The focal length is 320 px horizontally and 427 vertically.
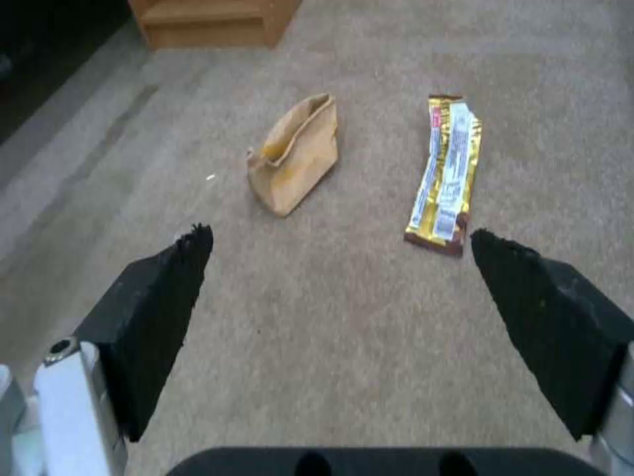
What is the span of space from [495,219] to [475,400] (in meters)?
0.20

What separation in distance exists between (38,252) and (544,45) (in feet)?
3.24

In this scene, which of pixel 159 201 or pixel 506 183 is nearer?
pixel 506 183

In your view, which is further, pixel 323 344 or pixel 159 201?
pixel 159 201

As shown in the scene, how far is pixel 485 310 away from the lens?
1.257 ft

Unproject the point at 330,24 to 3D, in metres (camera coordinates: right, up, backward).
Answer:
(0.032, 0.405, -0.806)

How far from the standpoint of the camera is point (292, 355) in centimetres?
39.5

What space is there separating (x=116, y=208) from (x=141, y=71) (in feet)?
1.32

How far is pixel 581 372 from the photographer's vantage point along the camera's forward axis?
0.08 m

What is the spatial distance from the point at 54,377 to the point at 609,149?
641 mm

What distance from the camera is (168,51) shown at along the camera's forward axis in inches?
34.74

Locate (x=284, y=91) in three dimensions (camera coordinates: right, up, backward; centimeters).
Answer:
(-7.1, 23.6, -68.8)

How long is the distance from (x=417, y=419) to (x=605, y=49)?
0.62 meters

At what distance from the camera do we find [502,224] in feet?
1.43

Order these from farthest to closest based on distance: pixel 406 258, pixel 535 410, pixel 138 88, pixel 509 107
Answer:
1. pixel 138 88
2. pixel 509 107
3. pixel 406 258
4. pixel 535 410

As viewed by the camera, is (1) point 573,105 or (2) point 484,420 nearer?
(2) point 484,420

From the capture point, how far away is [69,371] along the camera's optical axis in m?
0.07

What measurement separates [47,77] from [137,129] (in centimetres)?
48.4

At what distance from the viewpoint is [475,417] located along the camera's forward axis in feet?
1.08

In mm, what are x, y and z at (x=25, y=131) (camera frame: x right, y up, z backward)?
(-732, 201, -800)

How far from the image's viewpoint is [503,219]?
1.438 feet

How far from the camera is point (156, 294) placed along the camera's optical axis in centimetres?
9.3

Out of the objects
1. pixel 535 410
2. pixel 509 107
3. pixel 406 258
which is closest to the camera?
pixel 535 410
